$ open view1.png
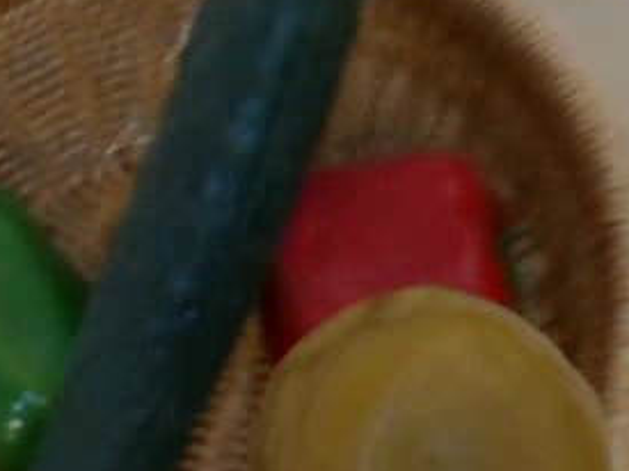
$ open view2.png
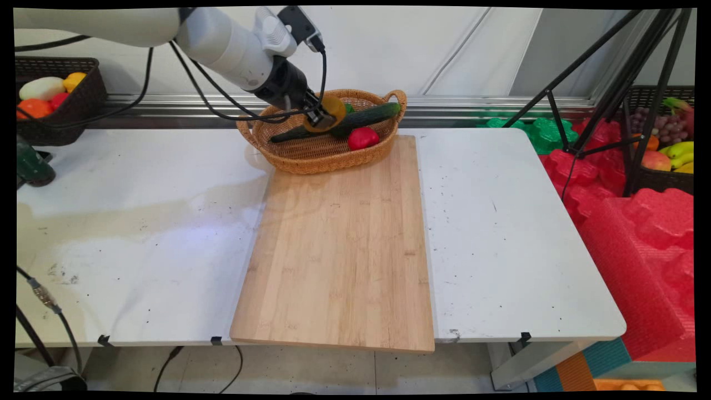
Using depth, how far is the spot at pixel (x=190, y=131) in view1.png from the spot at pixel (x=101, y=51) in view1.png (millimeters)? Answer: roughly 124 mm
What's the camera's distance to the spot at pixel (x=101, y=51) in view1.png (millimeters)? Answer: roughly 456 mm
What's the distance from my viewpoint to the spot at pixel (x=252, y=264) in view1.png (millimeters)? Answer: roughly 345 mm
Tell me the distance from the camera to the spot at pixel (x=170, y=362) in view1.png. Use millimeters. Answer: roughly 335 mm
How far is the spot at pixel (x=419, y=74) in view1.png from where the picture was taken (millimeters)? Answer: roughly 418 mm
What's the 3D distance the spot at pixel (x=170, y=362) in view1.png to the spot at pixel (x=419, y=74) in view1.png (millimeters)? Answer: roughly 131 mm
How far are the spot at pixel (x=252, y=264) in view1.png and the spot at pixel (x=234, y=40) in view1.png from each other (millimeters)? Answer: roughly 56 mm
